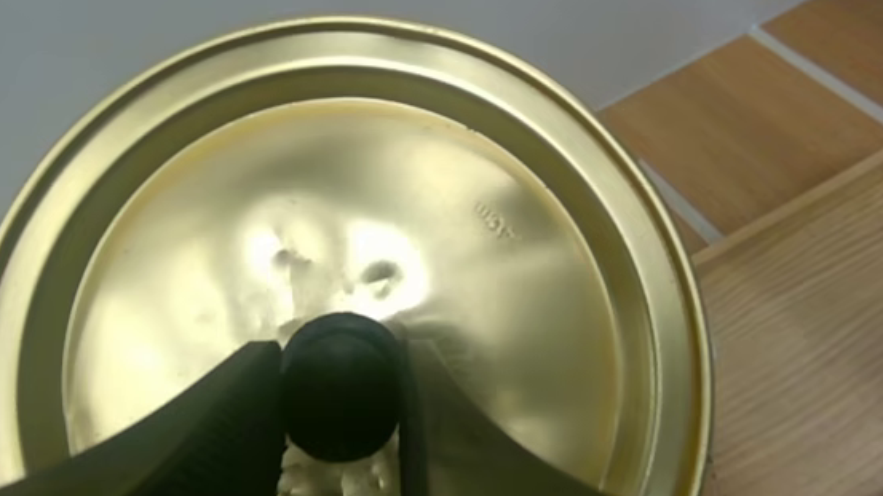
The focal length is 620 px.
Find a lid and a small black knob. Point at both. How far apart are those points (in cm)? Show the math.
Lid: at (385, 171), depth ≈ 14.7 cm
Small black knob: at (339, 367), depth ≈ 11.7 cm
Gap across the image ≈ 4.0 cm
Depth gap = 14.7 - 11.7 = 3.0 cm
Straight-line distance = √(gap across the image² + depth gap²) = √(4.0² + 3.0²) = 5.0 cm
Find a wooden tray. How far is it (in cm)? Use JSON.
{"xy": [803, 287], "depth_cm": 37.5}
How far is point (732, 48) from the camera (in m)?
0.507
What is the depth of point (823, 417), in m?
0.332
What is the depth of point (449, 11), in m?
0.359
